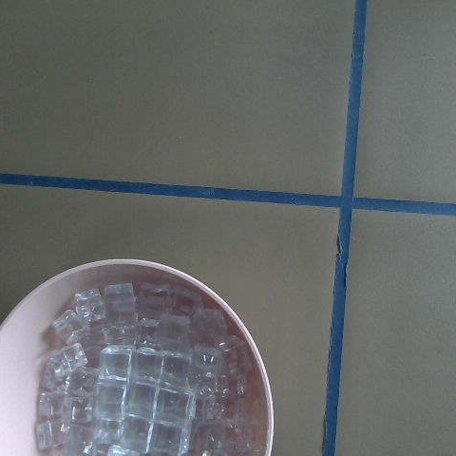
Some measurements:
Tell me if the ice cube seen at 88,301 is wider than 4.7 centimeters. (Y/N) N
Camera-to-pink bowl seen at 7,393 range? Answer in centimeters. ~32 centimeters
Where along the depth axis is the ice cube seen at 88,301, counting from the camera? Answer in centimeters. ~34 centimeters
